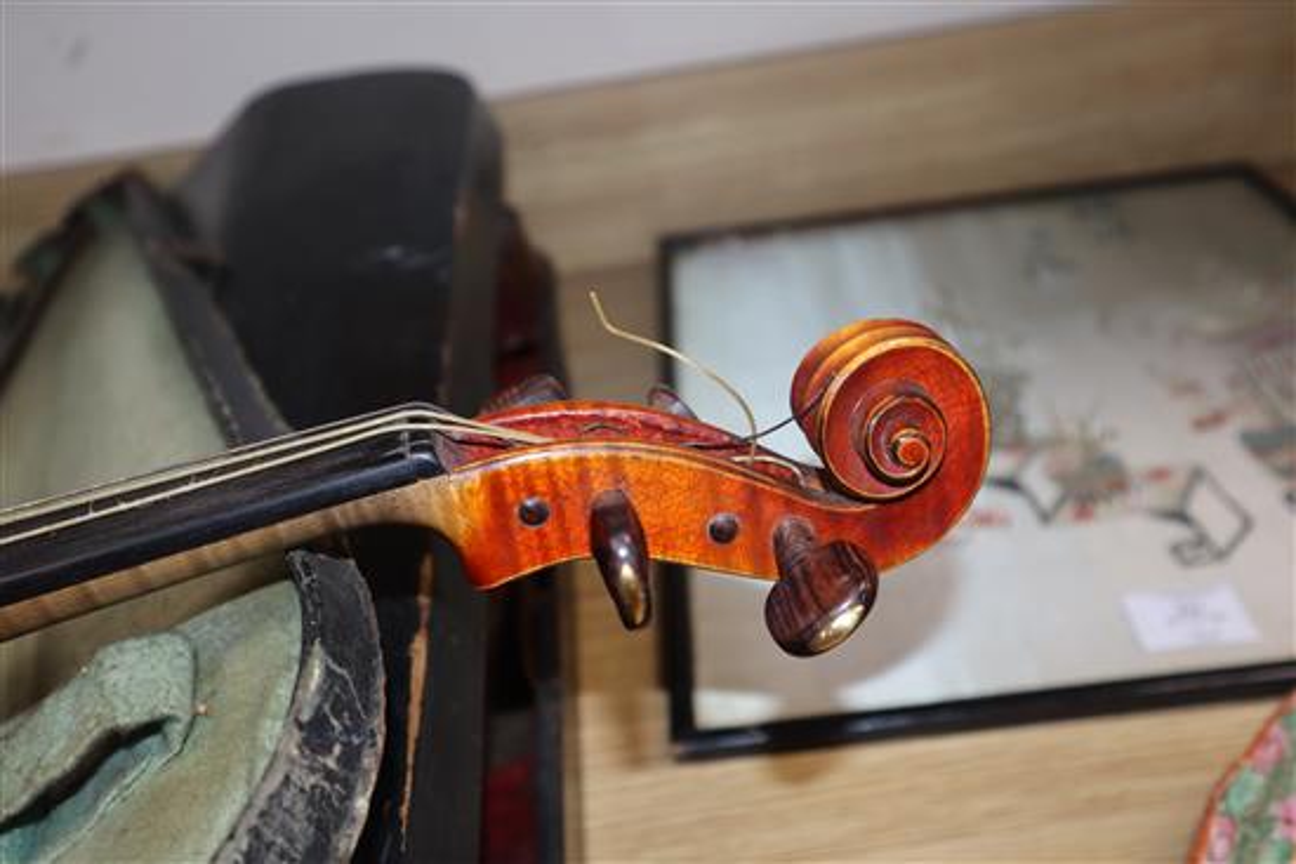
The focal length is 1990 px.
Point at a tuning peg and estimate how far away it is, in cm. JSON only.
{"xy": [620, 556], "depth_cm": 38.8}
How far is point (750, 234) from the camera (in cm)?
77.6
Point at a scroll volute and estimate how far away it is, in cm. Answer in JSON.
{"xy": [738, 490], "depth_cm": 41.3}
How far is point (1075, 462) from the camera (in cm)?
64.8
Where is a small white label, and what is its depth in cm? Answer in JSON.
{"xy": [1188, 617], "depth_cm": 58.3}
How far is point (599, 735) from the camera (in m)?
0.592
